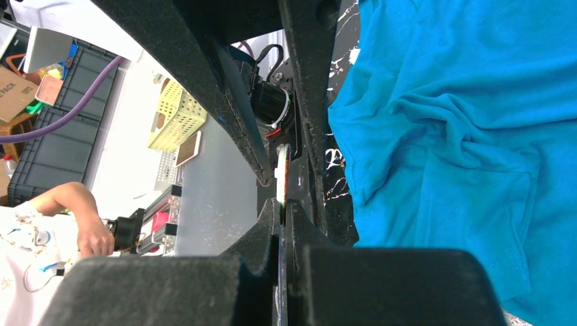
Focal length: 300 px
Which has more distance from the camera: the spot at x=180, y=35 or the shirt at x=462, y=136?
shirt at x=462, y=136
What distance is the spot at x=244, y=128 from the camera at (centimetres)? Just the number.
12.5
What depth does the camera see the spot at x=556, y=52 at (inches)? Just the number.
8.3
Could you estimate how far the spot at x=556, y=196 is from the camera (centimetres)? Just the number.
18.8
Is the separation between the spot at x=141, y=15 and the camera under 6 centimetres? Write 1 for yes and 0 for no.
0
